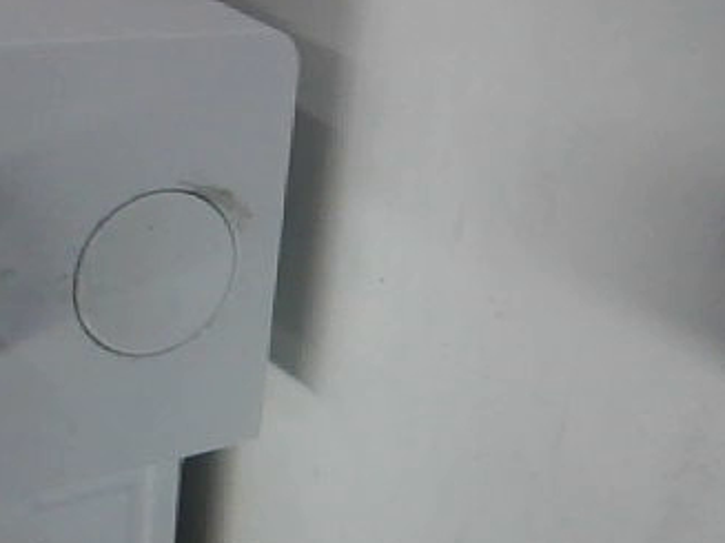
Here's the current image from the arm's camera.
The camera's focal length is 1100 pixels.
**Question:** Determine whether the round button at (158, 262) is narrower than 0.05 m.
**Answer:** Yes

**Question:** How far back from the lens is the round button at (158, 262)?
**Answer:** About 21.9 cm

